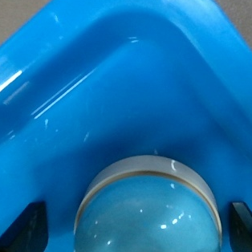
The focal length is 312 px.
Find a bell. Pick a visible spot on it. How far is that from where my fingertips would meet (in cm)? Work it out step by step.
Where the fingertips would meet: at (137, 206), depth ≈ 16.4 cm
Bell: at (149, 221), depth ≈ 11.0 cm
Ahead = object depth − fingertip depth = 11.0 − 16.4 = -5.4 cm
Right of the fingertips ≈ 0.7 cm
Down from the fingertips ≈ -1.4 cm
Straight-line distance = √(ahead² + right² + down²) = √((-5.4)² + 0.7² + (-1.4)²) = 5.6 cm
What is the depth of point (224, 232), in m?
0.145
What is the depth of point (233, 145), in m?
0.136
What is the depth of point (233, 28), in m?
0.099
